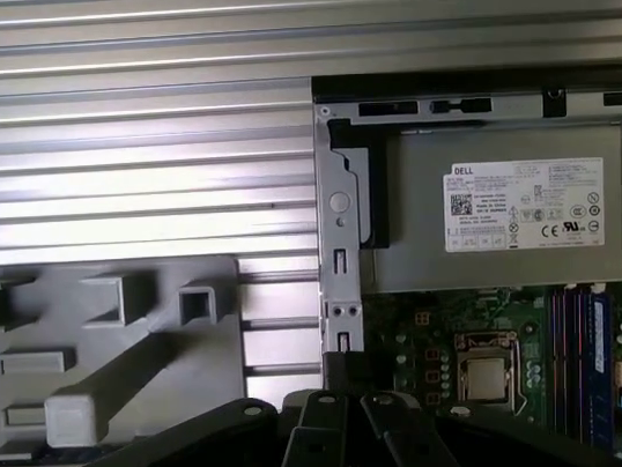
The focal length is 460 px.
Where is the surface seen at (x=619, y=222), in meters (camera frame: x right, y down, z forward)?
(0.150, -0.005, 0.221)

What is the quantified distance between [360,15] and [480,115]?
7.93 inches

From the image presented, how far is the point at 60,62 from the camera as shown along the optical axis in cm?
37.5

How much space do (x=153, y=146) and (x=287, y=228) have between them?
12.9cm

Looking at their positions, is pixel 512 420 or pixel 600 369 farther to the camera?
pixel 600 369

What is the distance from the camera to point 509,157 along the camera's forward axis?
0.723 ft

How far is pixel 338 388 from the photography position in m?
0.14

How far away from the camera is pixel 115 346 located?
0.37 meters

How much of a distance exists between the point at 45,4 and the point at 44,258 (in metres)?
0.21

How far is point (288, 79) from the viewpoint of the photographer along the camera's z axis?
37.1 centimetres

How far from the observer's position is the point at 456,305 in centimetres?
36.5

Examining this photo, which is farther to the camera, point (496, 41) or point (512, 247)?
point (496, 41)

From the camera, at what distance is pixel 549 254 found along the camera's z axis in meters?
0.22

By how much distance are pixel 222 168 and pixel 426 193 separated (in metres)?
0.20

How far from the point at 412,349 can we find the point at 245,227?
168 mm

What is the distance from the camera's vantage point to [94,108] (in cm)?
37.6

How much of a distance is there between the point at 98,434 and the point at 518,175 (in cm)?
25.5

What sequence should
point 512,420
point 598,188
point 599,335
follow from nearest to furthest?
point 512,420 → point 598,188 → point 599,335

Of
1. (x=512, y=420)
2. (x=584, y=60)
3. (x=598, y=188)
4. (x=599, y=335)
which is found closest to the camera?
(x=512, y=420)

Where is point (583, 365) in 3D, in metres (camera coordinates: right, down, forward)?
(0.216, 0.105, 0.357)

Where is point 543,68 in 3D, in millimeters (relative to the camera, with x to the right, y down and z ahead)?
(187, -132, 367)

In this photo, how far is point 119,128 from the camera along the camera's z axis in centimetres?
37.6

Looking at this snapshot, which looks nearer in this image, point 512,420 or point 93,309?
point 512,420
